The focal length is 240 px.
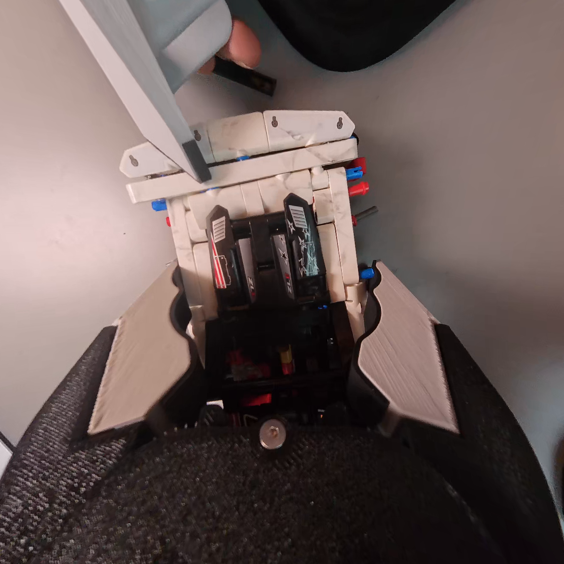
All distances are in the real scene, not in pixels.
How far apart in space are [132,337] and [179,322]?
0.058ft

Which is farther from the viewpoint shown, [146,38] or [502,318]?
[502,318]

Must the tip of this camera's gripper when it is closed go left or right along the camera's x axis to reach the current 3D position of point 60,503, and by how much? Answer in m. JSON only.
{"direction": "left", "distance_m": 0.042}

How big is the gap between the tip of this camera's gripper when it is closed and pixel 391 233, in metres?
0.076

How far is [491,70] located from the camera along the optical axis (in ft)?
0.453

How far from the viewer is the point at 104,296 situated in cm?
16.9

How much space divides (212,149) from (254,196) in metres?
0.026

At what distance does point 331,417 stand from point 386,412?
0.017 metres

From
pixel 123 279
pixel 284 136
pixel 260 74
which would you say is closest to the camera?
pixel 284 136

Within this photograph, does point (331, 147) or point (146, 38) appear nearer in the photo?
point (146, 38)

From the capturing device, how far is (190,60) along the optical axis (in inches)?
4.07

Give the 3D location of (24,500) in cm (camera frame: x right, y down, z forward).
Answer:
(-4.9, 4.2, 4.5)

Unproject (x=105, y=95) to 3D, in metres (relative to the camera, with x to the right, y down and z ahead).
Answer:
(-0.107, -0.113, 0.143)

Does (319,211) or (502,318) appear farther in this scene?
(502,318)

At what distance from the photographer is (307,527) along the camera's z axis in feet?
0.130

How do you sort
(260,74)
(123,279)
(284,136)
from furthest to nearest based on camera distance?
1. (123,279)
2. (260,74)
3. (284,136)

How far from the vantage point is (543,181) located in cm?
15.0

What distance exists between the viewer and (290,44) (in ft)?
0.449

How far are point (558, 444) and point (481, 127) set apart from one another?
247 millimetres

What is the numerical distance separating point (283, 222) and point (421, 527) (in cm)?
10.1

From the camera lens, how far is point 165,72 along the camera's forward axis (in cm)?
10.2

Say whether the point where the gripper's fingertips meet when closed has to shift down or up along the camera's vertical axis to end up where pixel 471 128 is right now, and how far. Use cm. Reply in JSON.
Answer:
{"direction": "up", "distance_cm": 7.9}

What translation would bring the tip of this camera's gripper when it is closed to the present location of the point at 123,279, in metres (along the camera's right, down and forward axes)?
(-0.111, 0.013, 0.013)

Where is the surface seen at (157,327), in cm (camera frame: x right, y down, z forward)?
(-4.4, 1.6, 8.4)

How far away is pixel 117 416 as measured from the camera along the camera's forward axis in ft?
0.191

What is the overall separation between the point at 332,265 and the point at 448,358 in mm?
60

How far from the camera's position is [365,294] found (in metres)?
0.121
